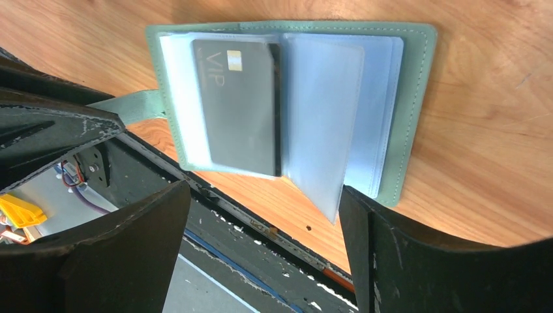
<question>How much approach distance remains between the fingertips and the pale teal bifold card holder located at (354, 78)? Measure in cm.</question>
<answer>3.1</answer>
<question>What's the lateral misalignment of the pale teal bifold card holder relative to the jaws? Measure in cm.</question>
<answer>4.4 to the right</answer>
